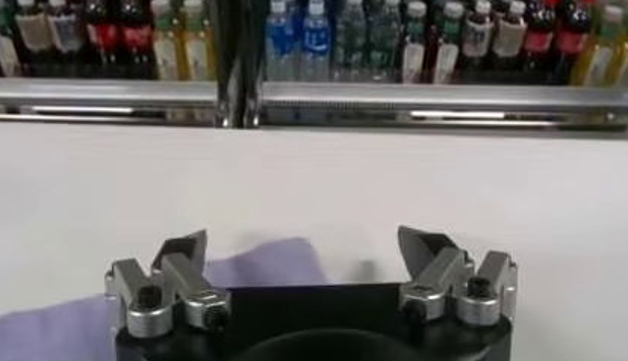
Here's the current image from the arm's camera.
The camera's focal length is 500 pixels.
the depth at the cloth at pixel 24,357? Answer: About 193 mm
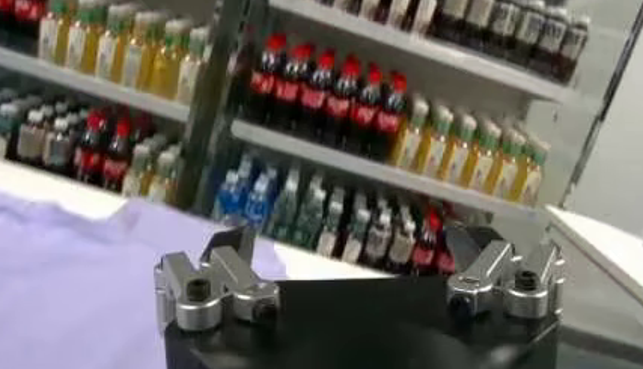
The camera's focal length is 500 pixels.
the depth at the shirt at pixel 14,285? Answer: About 399 mm
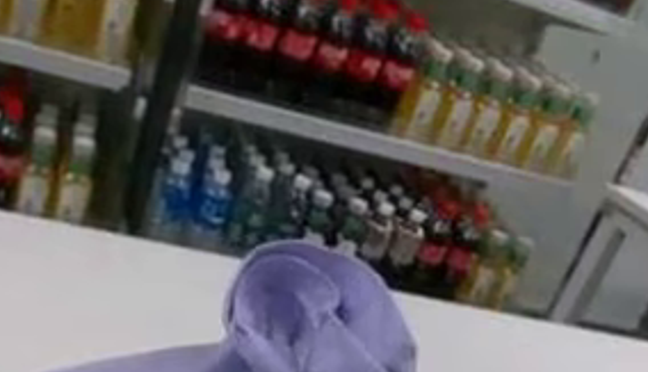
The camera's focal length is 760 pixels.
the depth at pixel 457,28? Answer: About 1844 mm
